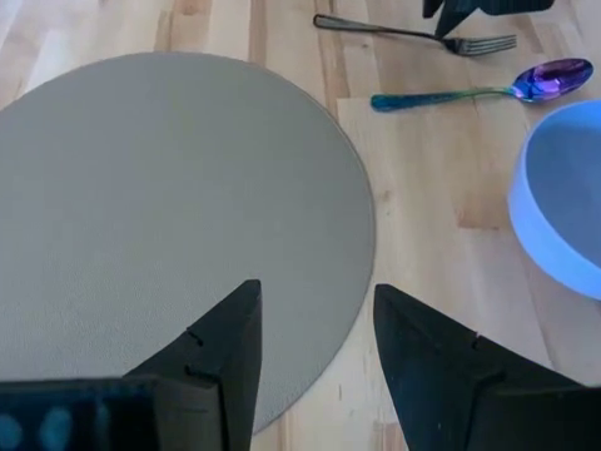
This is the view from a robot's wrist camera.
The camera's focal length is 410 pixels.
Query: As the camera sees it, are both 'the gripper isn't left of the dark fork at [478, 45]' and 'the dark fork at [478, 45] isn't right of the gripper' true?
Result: no
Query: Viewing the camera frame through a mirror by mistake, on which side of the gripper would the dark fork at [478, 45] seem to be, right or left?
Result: left
